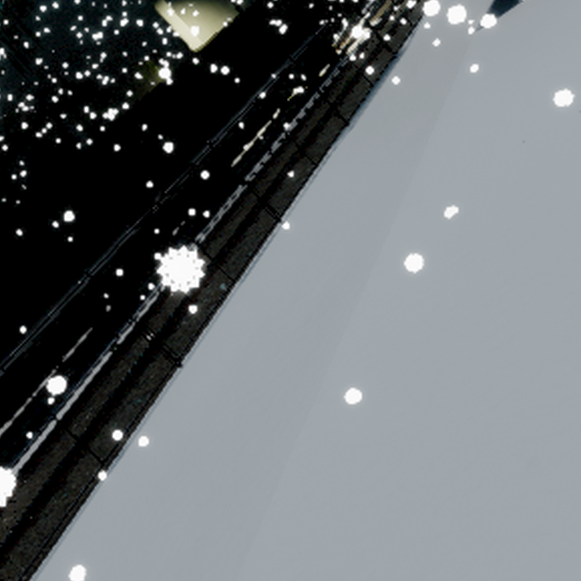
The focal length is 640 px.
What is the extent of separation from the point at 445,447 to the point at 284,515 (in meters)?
1.46

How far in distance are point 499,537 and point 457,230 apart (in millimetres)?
3816

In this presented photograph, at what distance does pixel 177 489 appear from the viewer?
749cm

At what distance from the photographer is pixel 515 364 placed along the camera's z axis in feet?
15.4

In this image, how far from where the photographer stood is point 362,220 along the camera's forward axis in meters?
10.6

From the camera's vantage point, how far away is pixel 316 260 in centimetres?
1023

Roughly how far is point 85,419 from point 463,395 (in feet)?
29.2

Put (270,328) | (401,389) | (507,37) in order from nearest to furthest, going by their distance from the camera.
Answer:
(401,389) < (270,328) < (507,37)

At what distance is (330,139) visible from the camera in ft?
52.4

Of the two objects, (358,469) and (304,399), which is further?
(304,399)

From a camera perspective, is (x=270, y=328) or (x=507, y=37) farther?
(x=507, y=37)

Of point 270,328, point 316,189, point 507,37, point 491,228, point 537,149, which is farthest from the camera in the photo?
point 316,189

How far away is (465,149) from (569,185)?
2.70 meters

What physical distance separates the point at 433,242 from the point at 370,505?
11.0 feet

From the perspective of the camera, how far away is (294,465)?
569cm

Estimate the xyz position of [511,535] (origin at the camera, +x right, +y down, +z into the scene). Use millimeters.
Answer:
(1142, 1281, 3706)

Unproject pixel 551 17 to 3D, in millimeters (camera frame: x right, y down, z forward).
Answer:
(4019, -4315, 10359)

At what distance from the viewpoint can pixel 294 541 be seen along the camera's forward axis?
492 centimetres

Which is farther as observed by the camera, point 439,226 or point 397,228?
point 397,228

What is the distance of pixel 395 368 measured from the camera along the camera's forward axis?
5750 mm

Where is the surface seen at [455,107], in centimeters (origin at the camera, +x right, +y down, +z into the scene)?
(253, -291, 1032)

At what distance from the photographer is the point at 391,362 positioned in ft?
19.2

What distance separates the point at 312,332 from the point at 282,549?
4045 millimetres
